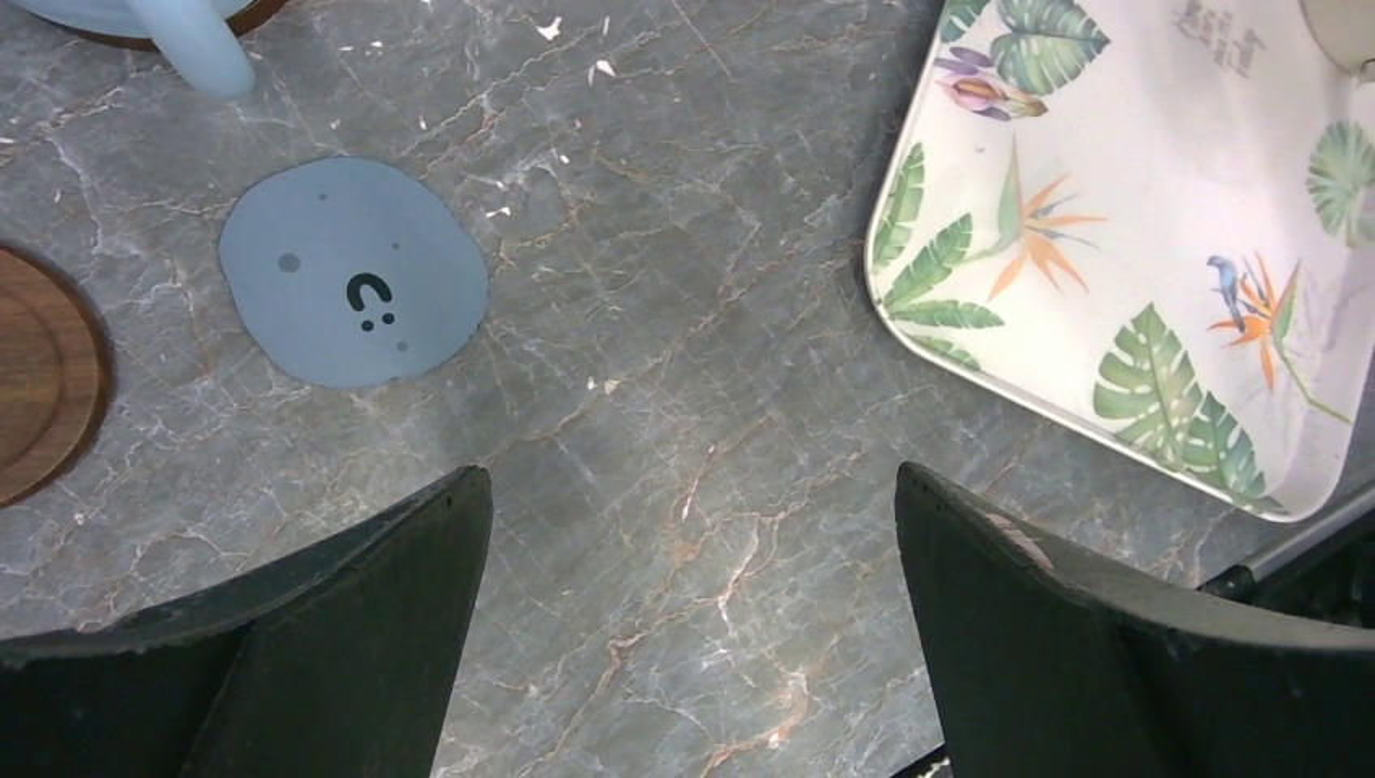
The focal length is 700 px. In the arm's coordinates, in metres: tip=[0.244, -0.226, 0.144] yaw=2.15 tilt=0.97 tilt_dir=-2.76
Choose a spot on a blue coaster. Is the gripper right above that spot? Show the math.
Blue coaster: at (354, 271)
Going straight down, the gripper lands at: (599, 458)
Gap right in the picture: about -0.090 m
Gap up in the picture: about 0.069 m
Picture right, in the arm's axes = (cos(yaw), sin(yaw)) = (cos(2.15), sin(2.15)) = (-0.547, 0.837)
Picture up, in the arm's axes = (-sin(yaw), cos(yaw)) = (-0.837, -0.547)
Move = gap right * picture right + gap up * picture up = -0.090 * (-0.547, 0.837) + 0.069 * (-0.837, -0.547) = (-0.009, -0.113) m
Goal = tip + move = (0.244, -0.226) + (-0.009, -0.113) = (0.235, -0.339) m
Distance to move = sqrt((-0.009)^2 + (-0.113)^2) = 0.113 m
Lined up (within 0.02 m)? 0.113 >= 0.02, so no
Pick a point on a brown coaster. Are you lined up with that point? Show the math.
Brown coaster: at (41, 394)
Going straight down, the gripper lands at: (599, 458)
Gap right in the picture: about -0.180 m
Gap up in the picture: about 0.023 m
Picture right, in the arm's axes = (cos(yaw), sin(yaw)) = (cos(2.15), sin(2.15)) = (-0.547, 0.837)
Picture up, in the arm's axes = (-sin(yaw), cos(yaw)) = (-0.837, -0.547)
Move = gap right * picture right + gap up * picture up = -0.180 * (-0.547, 0.837) + 0.023 * (-0.837, -0.547) = (0.079, -0.163) m
Goal = tip + move = (0.244, -0.226) + (0.079, -0.163) = (0.323, -0.389) m
Distance to move = sqrt(0.079^2 + (-0.163)^2) = 0.181 m
Lined up (within 0.02 m)? 0.181 >= 0.02, so no
